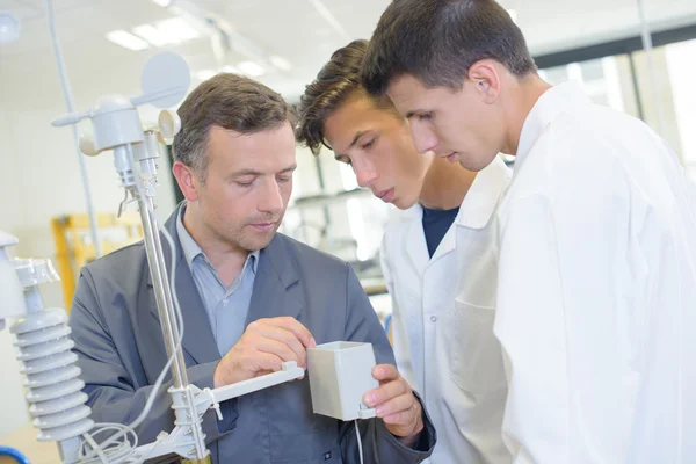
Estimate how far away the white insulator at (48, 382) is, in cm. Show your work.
Edges: (35, 312), (67, 438)
True size ≈ 13.2 cm
Size in pixels = sqrt((67 - 35)^2 + (438 - 312)^2) = 130 px
Focal length ≈ 620 px
Depth = focal length * true size / size in pixels = 620 * 13.2 / 130 = 63.0 cm
